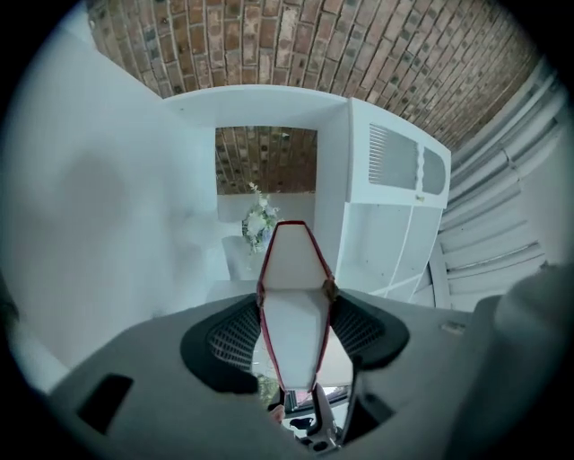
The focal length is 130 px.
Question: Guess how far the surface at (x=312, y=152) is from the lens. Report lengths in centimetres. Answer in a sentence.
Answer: Seen from the camera, the surface at (x=312, y=152) lies at a depth of 75 cm.

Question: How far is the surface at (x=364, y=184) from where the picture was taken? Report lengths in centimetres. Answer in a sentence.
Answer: Relative to the camera, the surface at (x=364, y=184) sits at a depth of 35 cm.

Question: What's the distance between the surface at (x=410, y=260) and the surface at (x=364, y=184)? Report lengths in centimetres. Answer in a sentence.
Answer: Going straight from the surface at (x=410, y=260) to the surface at (x=364, y=184) covers 71 cm.

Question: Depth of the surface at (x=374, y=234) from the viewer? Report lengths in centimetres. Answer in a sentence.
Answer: The surface at (x=374, y=234) appears at a camera distance of 64 cm.

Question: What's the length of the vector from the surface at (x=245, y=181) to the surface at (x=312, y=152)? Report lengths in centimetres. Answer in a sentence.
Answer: In the real scene, the surface at (x=245, y=181) and the surface at (x=312, y=152) are separated by 51 cm, point to point.

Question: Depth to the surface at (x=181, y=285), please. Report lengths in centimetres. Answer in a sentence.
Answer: The distance from the camera to the surface at (x=181, y=285) is 34 cm.

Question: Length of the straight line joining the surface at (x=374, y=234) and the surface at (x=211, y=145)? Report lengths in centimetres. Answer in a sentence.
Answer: The direct distance between the surface at (x=374, y=234) and the surface at (x=211, y=145) works out to 87 cm.

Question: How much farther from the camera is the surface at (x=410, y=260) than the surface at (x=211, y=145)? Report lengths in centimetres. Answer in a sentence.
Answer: Relative to the surface at (x=211, y=145), the surface at (x=410, y=260) is further back by 21 cm.

